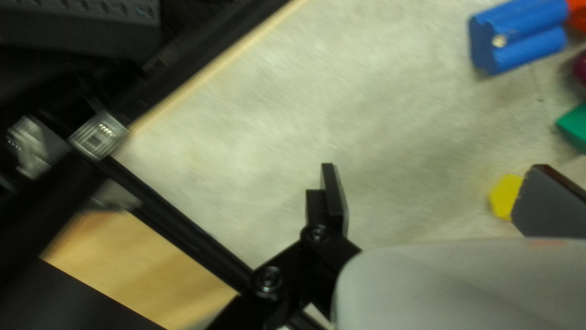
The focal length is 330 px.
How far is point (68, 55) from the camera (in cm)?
40.0
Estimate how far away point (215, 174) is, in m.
0.284
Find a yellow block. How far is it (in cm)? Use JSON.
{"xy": [505, 190], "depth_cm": 29.4}
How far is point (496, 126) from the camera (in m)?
0.270
